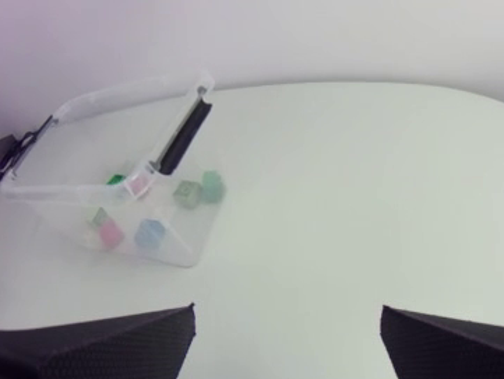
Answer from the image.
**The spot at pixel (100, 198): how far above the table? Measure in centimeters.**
17.0 cm

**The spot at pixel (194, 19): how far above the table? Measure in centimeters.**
17.1 cm

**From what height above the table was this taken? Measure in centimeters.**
32.3 cm

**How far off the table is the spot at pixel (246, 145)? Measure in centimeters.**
0.0 cm

